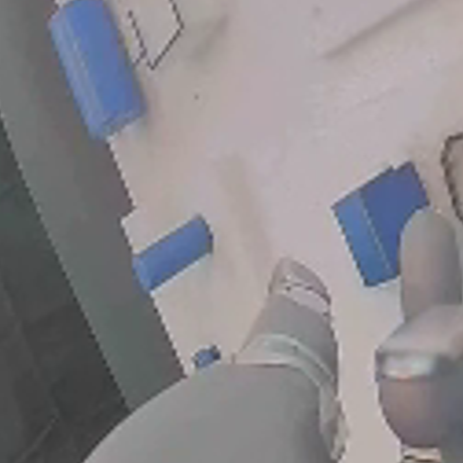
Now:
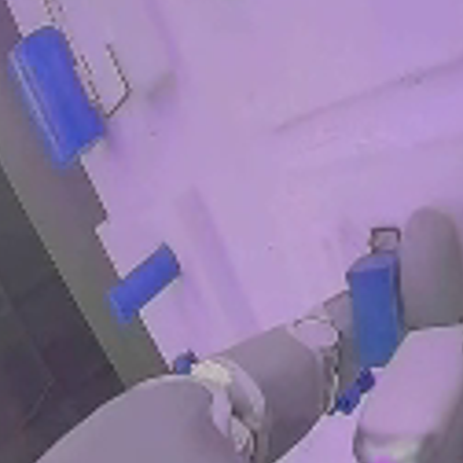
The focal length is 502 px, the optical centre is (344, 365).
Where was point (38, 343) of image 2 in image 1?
[47, 374]
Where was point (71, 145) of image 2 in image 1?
[104, 118]
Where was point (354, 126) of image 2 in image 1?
[430, 32]
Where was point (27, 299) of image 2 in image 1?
[39, 328]
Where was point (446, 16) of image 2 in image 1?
out of view
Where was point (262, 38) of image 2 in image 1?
out of view
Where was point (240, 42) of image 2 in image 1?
out of view
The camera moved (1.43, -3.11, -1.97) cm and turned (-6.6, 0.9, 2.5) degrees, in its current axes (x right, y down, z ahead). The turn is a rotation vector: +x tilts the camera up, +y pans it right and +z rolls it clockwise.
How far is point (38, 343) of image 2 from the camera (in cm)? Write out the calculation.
Same point in image 1: (47, 374)
Lens distortion: too large to triangulate
Depth by eye ≈ 104.2 cm
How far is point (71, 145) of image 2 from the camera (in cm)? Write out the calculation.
Same point in image 1: (104, 118)
Lens distortion: too large to triangulate
Depth by eye ≈ 23.2 cm
